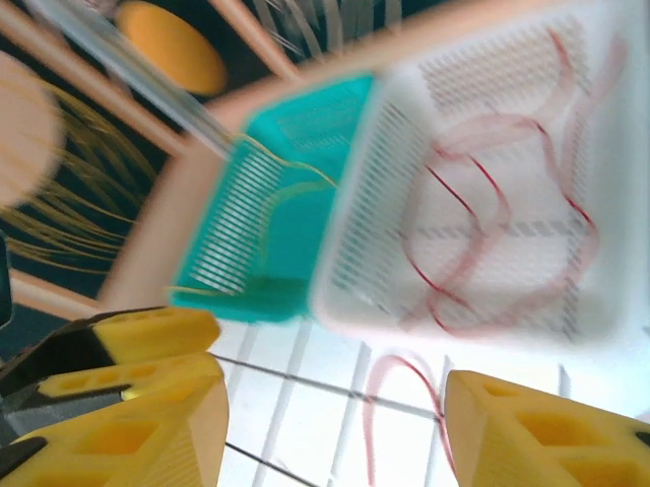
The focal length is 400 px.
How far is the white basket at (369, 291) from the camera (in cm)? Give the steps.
Actual size ≈ 32.7 cm
Opposite edges: (480, 33), (480, 345)
Apparent size = 345 − 33 = 312 px
Distance from the camera = focal length × actual size ÷ apparent size = 400 × 32.7 ÷ 312 = 41.9 cm
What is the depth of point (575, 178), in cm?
39.8
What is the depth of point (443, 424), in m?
0.370
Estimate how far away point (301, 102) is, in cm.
60.7
